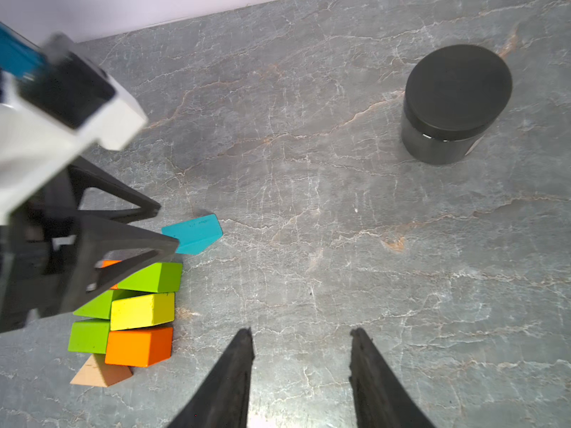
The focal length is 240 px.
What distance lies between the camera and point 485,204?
0.649 feet

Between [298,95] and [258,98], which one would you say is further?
[258,98]

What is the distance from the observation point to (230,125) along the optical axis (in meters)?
0.318

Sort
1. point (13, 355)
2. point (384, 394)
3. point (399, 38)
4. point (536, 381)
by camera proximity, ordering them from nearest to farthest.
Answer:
point (384, 394)
point (536, 381)
point (399, 38)
point (13, 355)

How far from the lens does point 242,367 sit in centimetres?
8.2

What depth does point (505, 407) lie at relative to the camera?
0.170 meters

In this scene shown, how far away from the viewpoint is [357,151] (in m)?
0.249

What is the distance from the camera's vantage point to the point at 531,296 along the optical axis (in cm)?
17.6

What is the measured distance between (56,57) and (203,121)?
23.4cm

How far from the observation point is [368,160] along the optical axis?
9.57 inches

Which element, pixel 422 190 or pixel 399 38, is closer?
pixel 422 190

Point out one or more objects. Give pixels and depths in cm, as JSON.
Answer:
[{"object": "black round jar", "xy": [454, 104], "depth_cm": 16.9}, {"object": "teal triangle", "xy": [195, 233], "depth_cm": 22.7}, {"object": "tan triangle", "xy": [100, 372], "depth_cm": 26.7}]

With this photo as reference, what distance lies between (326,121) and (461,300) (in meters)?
0.207

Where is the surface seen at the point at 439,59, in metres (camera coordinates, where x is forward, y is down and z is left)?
(0.179, -0.113, -0.121)

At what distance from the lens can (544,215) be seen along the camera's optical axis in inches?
7.17

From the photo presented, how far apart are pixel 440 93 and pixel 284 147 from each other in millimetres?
161

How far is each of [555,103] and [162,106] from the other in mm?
464

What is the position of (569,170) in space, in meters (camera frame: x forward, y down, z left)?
(0.181, -0.033, -0.231)
